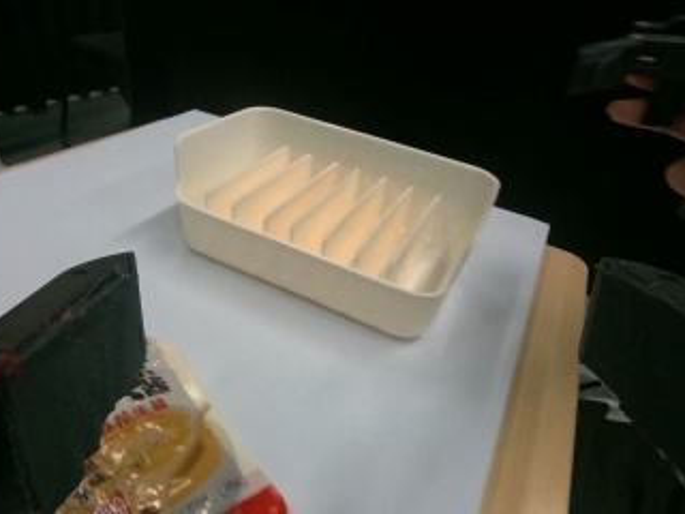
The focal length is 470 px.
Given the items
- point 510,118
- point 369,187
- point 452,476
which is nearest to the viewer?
point 452,476

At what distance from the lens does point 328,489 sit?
241mm

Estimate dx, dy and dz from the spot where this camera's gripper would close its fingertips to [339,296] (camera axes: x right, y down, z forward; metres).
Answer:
(-0.007, 0.021, 0.219)

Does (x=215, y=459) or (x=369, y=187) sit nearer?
(x=215, y=459)

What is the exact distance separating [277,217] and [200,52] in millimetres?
1099

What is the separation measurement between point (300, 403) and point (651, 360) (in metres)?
0.230

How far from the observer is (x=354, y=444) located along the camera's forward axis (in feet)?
0.870

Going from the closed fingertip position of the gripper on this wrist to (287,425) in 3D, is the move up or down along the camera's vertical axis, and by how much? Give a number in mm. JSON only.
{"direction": "down", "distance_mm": 90}

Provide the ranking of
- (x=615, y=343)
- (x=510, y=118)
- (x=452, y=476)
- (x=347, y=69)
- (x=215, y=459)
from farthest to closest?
(x=347, y=69) → (x=510, y=118) → (x=452, y=476) → (x=215, y=459) → (x=615, y=343)

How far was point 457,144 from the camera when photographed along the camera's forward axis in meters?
0.899

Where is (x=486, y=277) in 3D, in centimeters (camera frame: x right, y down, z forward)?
(13.0, 1.8, 42.6)

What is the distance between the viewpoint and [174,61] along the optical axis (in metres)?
1.323

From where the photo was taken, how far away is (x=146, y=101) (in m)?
1.464

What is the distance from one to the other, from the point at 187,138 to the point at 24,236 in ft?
0.525

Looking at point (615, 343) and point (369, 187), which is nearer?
point (615, 343)

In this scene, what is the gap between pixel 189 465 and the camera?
0.729 feet

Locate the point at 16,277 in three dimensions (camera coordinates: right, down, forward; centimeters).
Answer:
(-24.0, 1.5, 32.8)

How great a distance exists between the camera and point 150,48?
1351 millimetres

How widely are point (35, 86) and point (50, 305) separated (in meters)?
2.661

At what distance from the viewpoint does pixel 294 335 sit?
1.076 feet

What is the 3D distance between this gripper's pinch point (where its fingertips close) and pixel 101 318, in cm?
6.0

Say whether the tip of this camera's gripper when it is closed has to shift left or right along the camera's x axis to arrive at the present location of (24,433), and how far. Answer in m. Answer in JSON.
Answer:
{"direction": "left", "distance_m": 0.043}

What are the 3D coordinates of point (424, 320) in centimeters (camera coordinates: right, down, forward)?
(5.6, 4.4, 32.4)

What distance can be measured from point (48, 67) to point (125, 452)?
2557 millimetres

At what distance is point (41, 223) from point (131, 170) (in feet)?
0.416

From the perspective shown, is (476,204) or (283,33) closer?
(476,204)

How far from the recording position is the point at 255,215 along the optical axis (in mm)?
361
